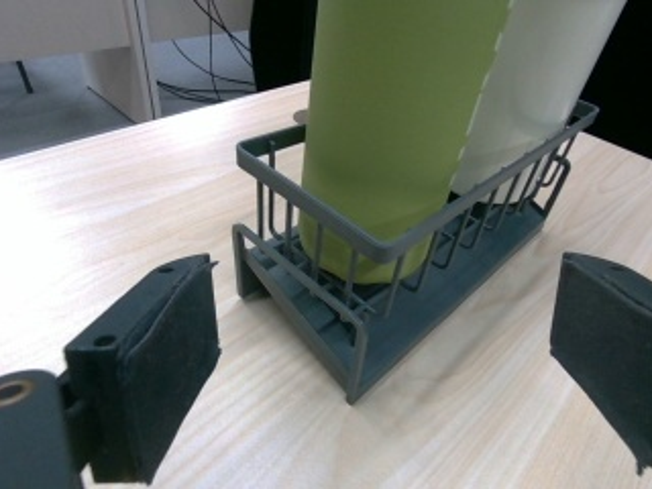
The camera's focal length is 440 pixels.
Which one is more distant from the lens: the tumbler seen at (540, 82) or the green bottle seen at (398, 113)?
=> The tumbler, by depth.
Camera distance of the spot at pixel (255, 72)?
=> It's 156.4 cm away.
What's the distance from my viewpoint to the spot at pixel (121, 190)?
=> It's 34.2 cm away.
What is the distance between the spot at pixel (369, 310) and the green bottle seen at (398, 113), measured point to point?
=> I'd say 9.4 cm.
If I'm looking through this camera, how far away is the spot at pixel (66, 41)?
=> 140.1 cm or so.
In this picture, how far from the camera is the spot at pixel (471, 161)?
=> Estimated at 26.7 cm.
